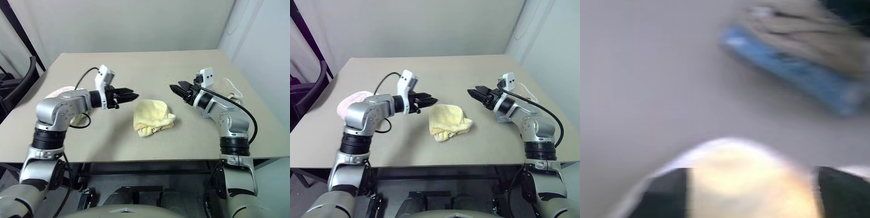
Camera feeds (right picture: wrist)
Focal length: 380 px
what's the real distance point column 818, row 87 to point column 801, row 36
5.4 centimeters
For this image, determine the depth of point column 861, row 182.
8.8 centimeters
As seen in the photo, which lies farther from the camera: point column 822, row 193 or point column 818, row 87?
Point column 818, row 87
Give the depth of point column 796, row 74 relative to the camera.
40.1 centimeters
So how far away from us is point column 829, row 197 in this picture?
9.3 centimeters
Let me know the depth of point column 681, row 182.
9.0 centimeters
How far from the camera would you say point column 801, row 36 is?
39.6 centimeters
